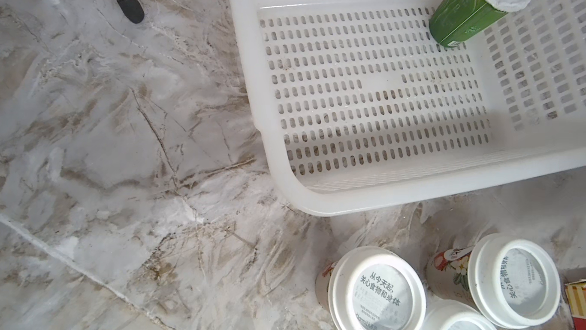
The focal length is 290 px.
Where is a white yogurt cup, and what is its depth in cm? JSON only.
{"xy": [370, 290], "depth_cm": 21.5}
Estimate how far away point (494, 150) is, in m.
0.33
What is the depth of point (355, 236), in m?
0.29
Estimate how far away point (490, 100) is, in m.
0.34
